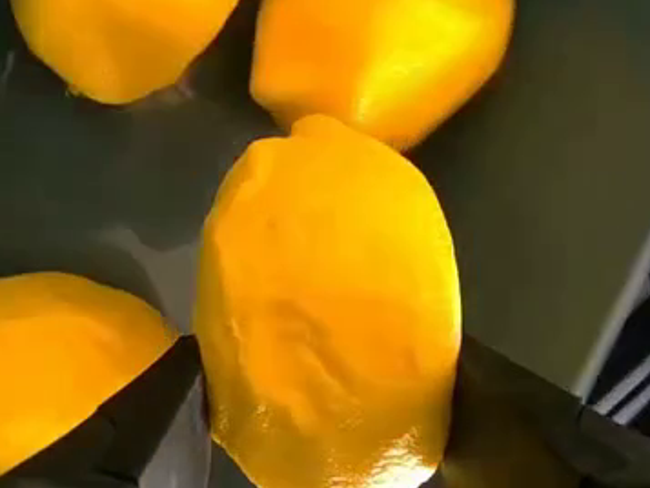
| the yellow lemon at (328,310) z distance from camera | 0.09 metres |
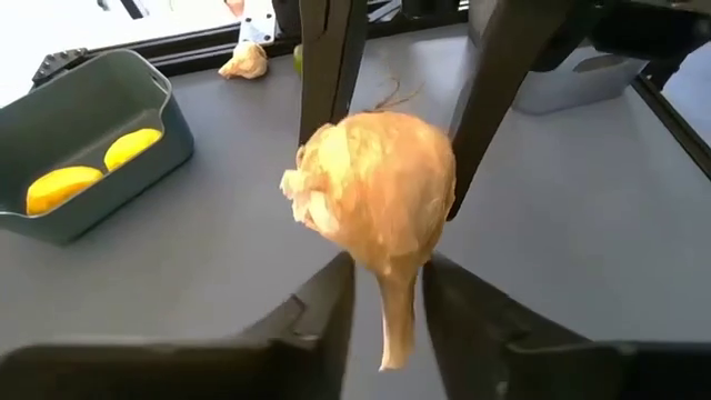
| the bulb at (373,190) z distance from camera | 0.08 metres |
